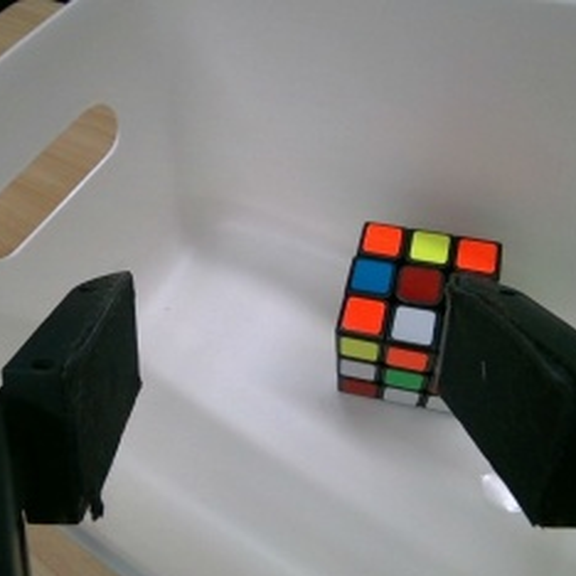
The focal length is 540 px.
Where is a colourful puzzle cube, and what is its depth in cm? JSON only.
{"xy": [407, 259], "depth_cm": 21.5}
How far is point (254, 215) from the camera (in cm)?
29.9
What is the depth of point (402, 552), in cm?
21.4
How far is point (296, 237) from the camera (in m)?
0.29
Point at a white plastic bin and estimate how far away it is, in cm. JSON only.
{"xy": [545, 126], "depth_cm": 18.1}
